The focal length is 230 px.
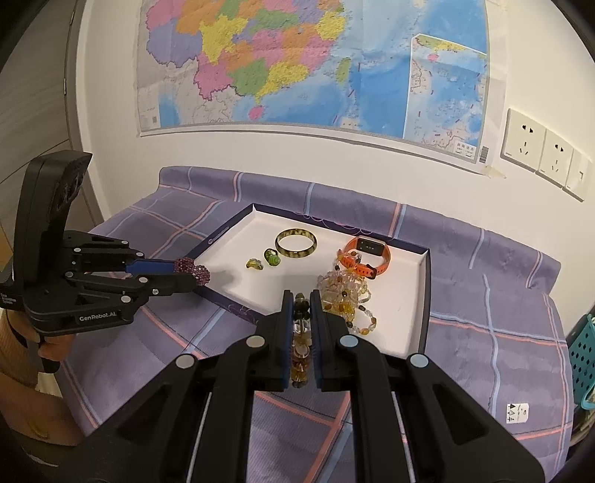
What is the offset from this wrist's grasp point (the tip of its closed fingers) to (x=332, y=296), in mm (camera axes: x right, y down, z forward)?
(36, 29, 124)

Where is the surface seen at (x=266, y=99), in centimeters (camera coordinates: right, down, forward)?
(-6.4, -26.9, 37.7)

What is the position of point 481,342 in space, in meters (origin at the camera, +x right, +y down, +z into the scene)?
(0.221, 0.126, 0.191)

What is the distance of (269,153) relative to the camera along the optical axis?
44.4cm

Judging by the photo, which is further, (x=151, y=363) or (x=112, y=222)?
(x=112, y=222)

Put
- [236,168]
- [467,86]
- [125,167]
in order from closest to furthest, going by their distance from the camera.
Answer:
[467,86], [236,168], [125,167]

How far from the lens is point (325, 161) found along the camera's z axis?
40.4 cm

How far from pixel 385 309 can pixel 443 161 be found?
260 millimetres

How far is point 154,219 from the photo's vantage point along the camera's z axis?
402 mm

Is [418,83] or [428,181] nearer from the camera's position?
[418,83]

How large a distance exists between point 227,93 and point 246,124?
0.288 ft

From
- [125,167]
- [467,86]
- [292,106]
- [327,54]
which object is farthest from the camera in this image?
[125,167]

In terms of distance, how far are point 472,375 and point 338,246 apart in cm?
26.2

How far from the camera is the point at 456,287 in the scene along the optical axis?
26.5cm

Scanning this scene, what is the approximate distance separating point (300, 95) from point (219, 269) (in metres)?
0.322

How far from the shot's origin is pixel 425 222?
1.159 ft

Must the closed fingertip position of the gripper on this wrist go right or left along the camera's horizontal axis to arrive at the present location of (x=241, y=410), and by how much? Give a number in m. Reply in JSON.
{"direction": "left", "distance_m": 0.017}

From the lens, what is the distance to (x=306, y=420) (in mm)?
152

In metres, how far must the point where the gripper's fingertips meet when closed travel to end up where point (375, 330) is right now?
0.142

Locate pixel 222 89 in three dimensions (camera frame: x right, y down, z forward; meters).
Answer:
(-0.166, -0.323, 0.395)

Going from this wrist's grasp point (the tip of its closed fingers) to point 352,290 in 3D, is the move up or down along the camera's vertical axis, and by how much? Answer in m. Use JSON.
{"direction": "down", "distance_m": 0.023}

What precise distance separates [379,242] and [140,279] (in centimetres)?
29.4

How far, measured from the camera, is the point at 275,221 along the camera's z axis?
0.386m

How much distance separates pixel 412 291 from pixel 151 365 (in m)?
0.327

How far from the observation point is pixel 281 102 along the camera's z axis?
36.9cm

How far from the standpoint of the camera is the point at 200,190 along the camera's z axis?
21.07 inches

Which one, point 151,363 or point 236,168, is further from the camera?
point 236,168
